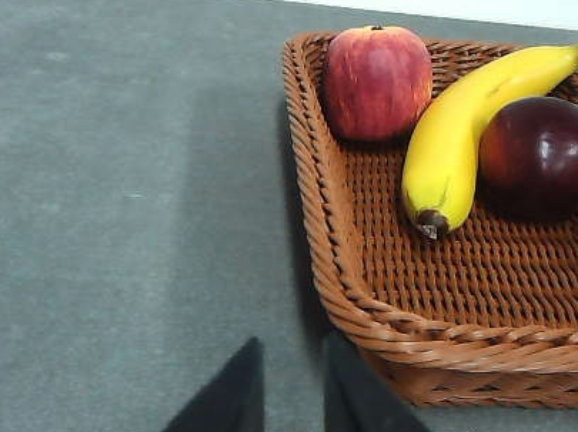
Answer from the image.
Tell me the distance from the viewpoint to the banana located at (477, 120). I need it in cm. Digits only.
37.0
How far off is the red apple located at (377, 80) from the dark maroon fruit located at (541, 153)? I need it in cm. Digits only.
10.1
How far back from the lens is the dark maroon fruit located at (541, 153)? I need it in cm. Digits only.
33.2
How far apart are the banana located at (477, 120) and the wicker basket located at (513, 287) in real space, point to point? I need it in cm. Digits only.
10.5
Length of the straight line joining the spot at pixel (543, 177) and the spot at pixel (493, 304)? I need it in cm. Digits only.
7.7
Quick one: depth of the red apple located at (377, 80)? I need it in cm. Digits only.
37.6
